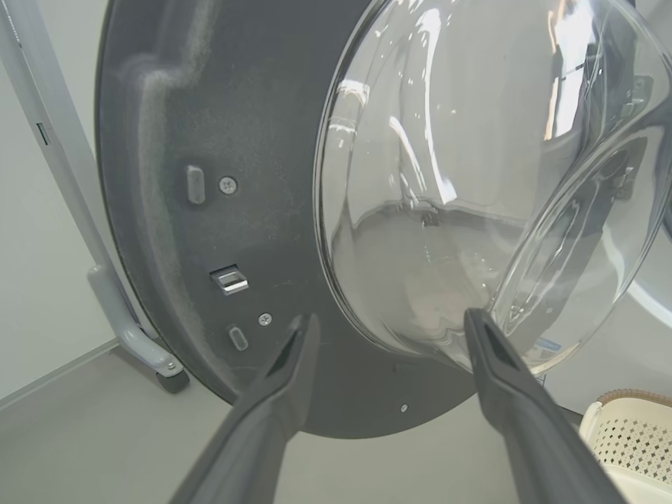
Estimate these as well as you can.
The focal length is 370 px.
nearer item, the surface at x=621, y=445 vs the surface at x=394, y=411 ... the surface at x=394, y=411
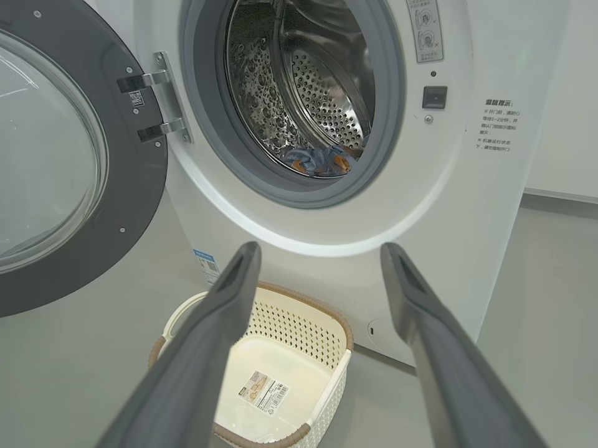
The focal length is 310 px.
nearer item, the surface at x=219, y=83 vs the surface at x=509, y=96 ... the surface at x=509, y=96
